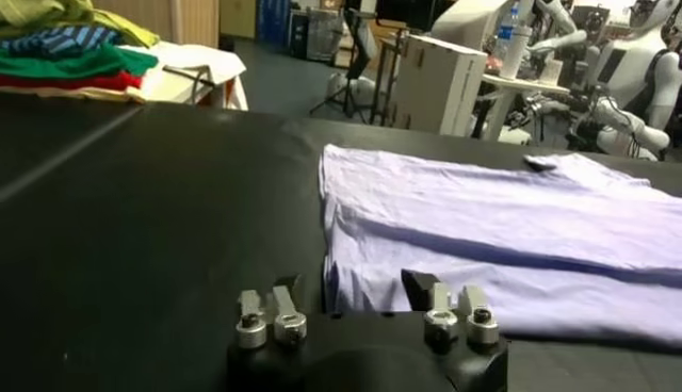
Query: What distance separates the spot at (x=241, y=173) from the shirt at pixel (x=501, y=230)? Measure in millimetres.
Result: 285 mm
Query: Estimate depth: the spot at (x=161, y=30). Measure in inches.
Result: 71.4 in
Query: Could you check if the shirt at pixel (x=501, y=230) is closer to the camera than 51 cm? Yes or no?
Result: Yes
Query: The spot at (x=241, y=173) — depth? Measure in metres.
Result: 0.392 m
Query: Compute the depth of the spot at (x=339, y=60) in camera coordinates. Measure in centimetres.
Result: 562.9 cm
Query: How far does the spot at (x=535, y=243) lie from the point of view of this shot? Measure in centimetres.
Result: 34.4 cm
